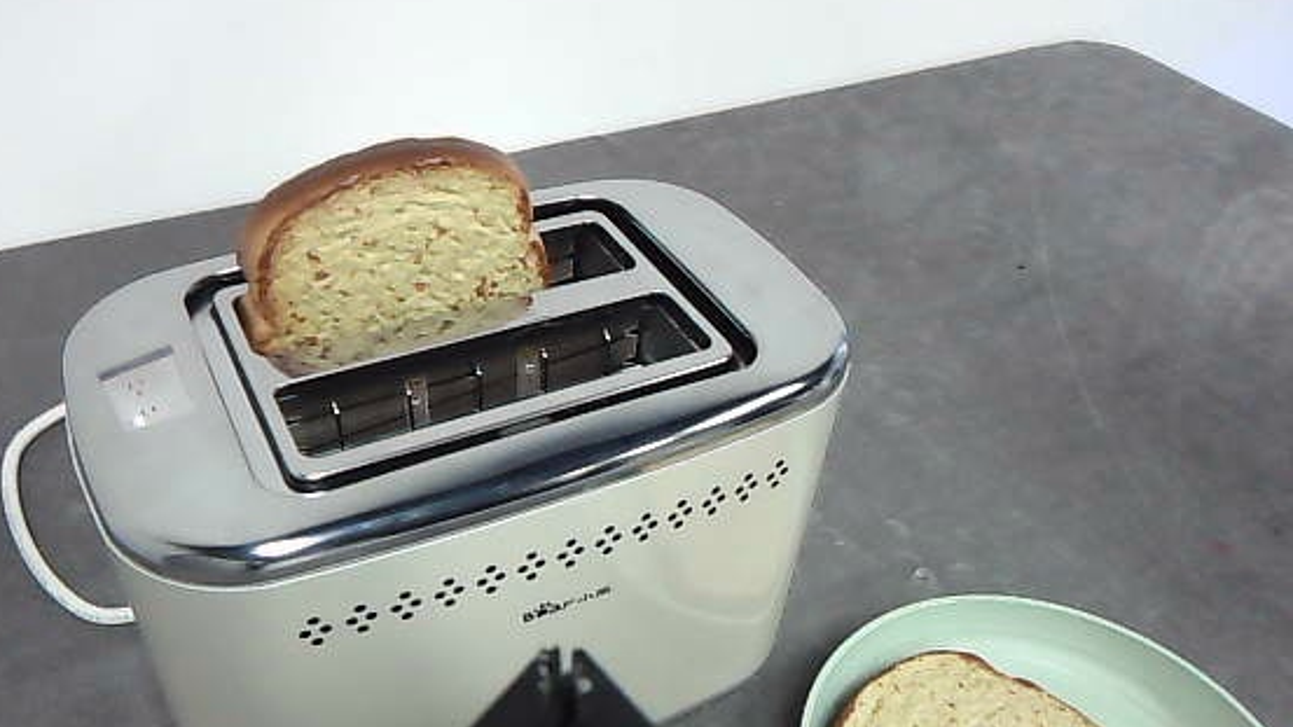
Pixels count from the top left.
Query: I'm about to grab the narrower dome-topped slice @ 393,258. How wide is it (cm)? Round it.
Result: The narrower dome-topped slice @ 393,258: about 6cm.
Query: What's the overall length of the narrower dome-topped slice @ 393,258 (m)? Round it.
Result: Around 0.10m long.
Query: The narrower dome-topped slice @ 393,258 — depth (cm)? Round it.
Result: 36cm from the camera.
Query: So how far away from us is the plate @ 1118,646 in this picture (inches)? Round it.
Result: Maybe 18in.
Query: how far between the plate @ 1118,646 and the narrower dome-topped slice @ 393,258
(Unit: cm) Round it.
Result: Straight line: 35cm.
